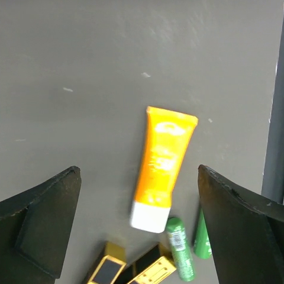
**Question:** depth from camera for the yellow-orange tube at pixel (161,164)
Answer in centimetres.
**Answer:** Approximately 21.0 cm

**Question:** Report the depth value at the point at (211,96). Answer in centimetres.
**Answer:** Approximately 21.8 cm

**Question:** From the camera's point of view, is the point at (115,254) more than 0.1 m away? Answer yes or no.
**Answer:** Yes

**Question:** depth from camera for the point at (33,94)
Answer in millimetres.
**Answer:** Approximately 206 mm

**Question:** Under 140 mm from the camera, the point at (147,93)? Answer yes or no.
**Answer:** No

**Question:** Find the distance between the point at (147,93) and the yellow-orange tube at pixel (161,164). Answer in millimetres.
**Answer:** Approximately 66 mm

